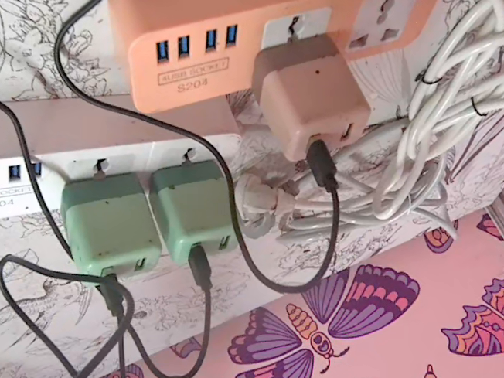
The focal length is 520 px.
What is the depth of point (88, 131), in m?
0.257
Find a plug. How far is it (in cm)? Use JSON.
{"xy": [308, 90], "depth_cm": 23.4}
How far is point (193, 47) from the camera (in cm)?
22.6
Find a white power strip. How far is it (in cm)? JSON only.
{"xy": [86, 142], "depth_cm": 25.5}
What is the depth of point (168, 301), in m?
0.569
